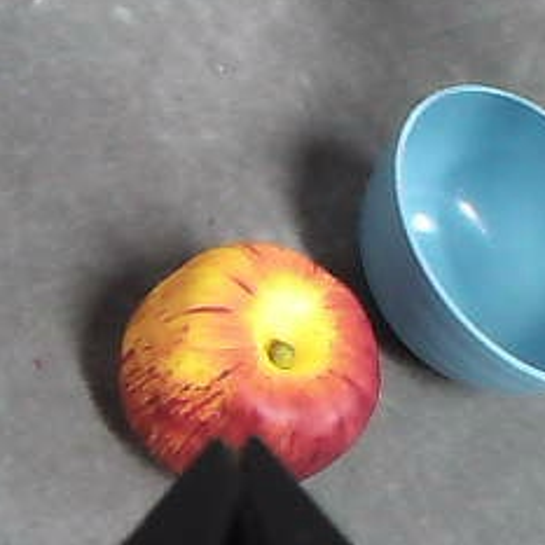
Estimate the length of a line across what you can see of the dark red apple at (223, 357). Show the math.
Actual span ~ 8.0 cm
Edge pixels: (118, 353), (379, 363)
Apparent span = sqrt((379 - 118)**2 + (363 - 353)**2) = 261 px
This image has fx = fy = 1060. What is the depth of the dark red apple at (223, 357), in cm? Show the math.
Depth = focal length * actual span / apparent span = 1060 * 8.0 / 261 = 32.5 cm
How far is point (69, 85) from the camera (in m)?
0.388
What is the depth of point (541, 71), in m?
0.545
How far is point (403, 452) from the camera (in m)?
0.388
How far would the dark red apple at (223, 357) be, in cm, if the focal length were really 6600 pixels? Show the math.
Depth = focal length * actual span / apparent span = 6600 * 8.0 / 261 = 202.3 cm
